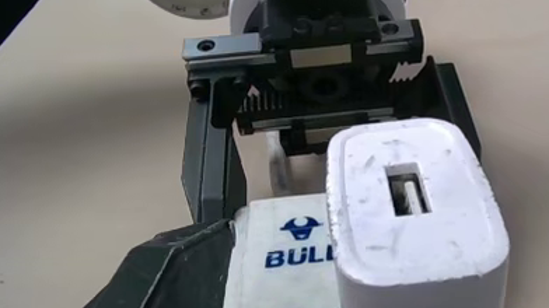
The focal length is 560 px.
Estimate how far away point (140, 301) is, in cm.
6.6
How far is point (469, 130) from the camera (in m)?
0.167
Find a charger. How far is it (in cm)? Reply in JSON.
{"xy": [418, 270], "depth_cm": 7.5}
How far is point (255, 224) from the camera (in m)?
0.147
